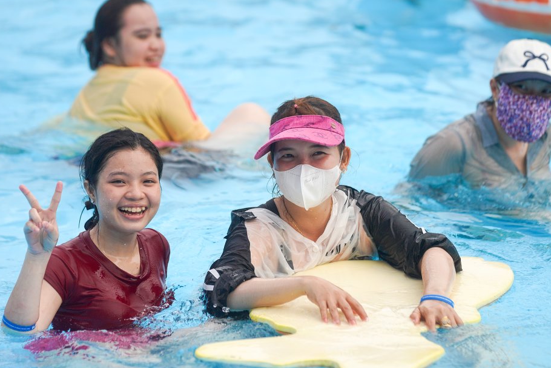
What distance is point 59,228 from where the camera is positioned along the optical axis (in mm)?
5432

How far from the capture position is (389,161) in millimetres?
6890

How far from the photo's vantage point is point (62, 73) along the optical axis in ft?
32.9

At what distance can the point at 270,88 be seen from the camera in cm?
938

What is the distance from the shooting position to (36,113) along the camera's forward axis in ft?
28.0

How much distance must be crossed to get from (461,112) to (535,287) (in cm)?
444

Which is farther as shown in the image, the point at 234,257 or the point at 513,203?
the point at 513,203

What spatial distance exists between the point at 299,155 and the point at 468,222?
1.85 metres

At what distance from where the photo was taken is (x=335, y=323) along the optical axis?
11.1ft

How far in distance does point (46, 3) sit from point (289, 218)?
10.2 meters

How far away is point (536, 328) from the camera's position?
3.63 metres

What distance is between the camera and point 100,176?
3558 mm

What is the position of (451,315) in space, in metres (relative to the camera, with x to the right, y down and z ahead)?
(0.78, 0.58, 3.41)

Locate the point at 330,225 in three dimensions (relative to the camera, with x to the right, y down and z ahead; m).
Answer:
(0.28, 0.21, 3.98)

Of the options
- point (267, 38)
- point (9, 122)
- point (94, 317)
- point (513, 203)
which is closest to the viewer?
point (94, 317)

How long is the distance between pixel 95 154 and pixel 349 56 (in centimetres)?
726

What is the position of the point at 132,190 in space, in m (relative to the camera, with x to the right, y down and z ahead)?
(-0.65, 0.03, 3.52)

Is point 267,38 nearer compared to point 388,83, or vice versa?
point 388,83

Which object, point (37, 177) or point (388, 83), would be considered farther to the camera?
point (388, 83)

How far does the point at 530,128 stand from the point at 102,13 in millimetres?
3582

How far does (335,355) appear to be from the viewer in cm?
312

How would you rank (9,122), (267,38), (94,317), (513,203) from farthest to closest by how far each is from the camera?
(267,38) > (9,122) > (513,203) > (94,317)

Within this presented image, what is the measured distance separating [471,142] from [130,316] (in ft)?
9.39
